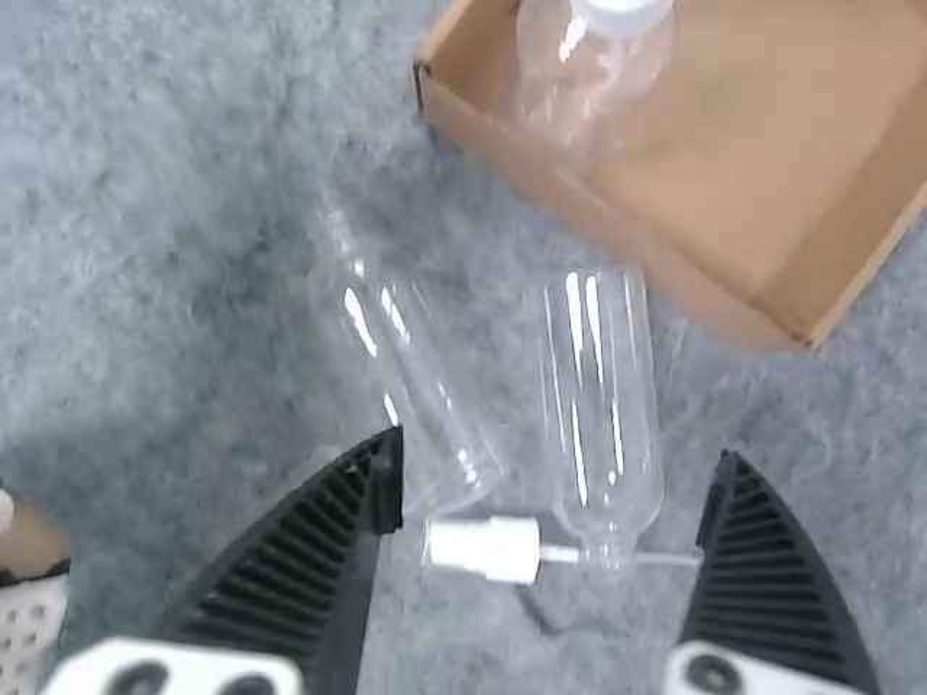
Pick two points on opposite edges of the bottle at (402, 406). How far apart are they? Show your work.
Real size ~ 12.2 cm
Endpoints: (319, 215), (448, 511)
Size in the image = sqrt((448 - 319)**2 + (511 - 215)**2) = 323 px
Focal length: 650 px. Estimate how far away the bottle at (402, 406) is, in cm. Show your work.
Depth = focal length * real size / size in the image = 650 * 12.2 / 323 = 24.6 cm
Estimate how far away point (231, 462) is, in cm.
24.2
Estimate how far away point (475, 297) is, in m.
0.248
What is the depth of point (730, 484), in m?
0.113
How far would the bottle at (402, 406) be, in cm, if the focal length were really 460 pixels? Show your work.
Depth = focal length * real size / size in the image = 460 * 12.2 / 323 = 17.4 cm
